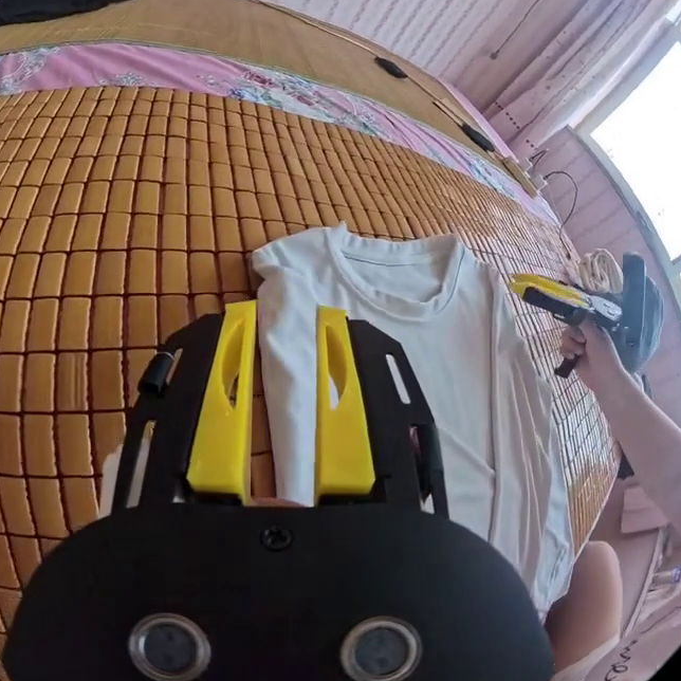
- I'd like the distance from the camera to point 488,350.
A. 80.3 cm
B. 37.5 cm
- B
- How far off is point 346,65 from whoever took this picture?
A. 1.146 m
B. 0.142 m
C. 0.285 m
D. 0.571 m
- D
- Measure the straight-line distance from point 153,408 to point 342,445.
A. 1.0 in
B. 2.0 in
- B
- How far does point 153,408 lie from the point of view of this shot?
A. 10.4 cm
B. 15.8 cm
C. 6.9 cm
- C
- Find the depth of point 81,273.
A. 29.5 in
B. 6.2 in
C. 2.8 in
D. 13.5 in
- B
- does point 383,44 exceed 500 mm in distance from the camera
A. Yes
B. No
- A
